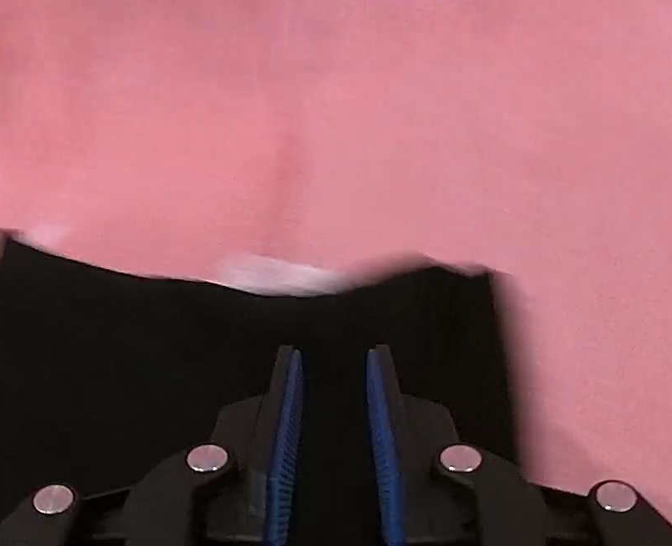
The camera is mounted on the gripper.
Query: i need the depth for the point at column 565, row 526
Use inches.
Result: 2.7
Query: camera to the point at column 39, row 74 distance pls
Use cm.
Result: 47.7
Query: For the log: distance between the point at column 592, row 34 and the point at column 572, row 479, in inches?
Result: 12.1
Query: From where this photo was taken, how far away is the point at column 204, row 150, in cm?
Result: 41.5
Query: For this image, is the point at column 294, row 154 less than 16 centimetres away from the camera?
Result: no
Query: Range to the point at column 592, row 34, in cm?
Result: 31.2
